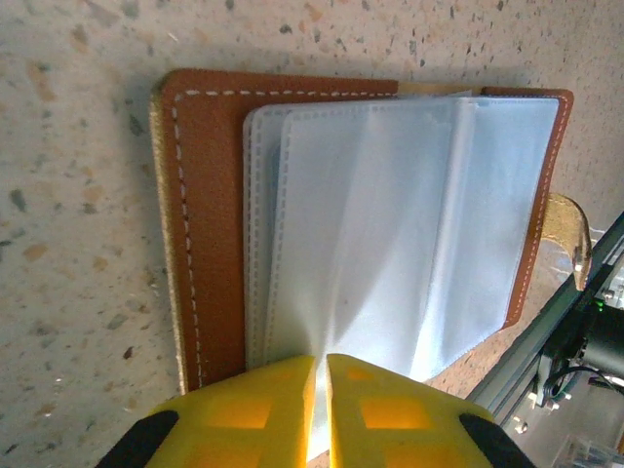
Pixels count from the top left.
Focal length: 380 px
1. Relative to my fingertips, how far to the side is the brown cover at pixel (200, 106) in centimetres?
left: 1.9 cm
2. What is the distance between the camera and the brown cover in centimetres?
approx. 6.2 cm
